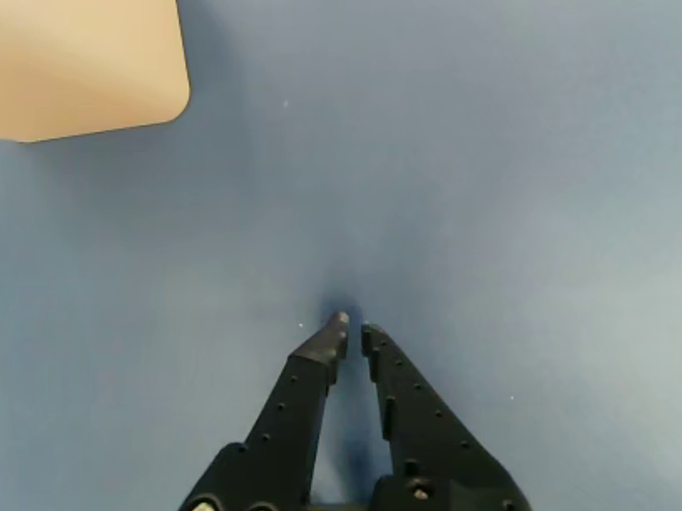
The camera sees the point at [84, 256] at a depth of 16.5 centimetres.
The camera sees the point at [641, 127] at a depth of 15.4 centimetres.
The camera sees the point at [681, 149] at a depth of 15.4 centimetres.
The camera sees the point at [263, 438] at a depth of 9.4 centimetres.
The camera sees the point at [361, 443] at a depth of 16.7 centimetres.
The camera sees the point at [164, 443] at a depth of 17.0 centimetres.
